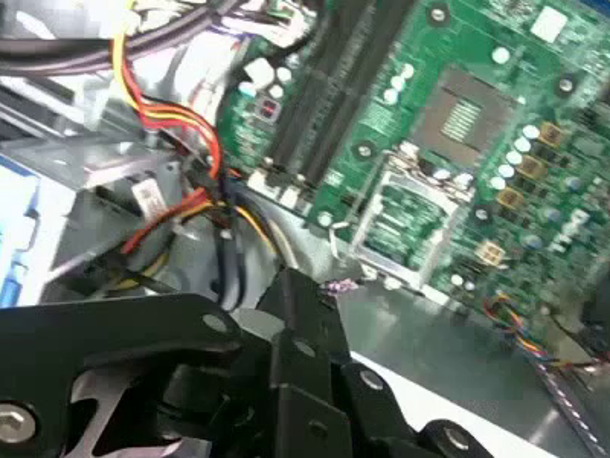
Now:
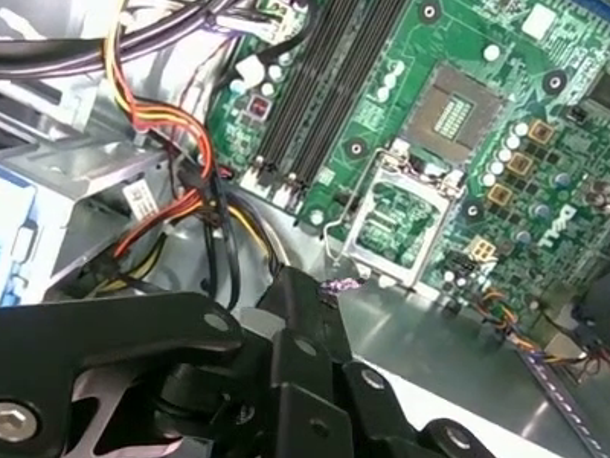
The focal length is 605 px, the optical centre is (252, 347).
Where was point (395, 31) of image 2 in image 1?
[404, 34]
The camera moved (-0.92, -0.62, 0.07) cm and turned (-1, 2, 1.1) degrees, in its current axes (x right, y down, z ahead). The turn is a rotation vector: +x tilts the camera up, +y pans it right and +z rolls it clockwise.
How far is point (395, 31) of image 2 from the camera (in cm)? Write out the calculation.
Match in image 1: (404, 34)
Lens distortion: small
Without the rotation = (404, 34) rotated by (1, -2, -1.1) degrees = (377, 20)
Shift in x = 377 − 395 = -18 px
Pixels from centre = 377 − 252 = 125 px
Depth = (focal length × move right − pixels from centre × move ahead) / shift = (605 × (-0.92) − 125 × 0.07) / (-18) = (-556.6 − 8.75) / (-18) = -565.35 / (-18) = 31.4 cm
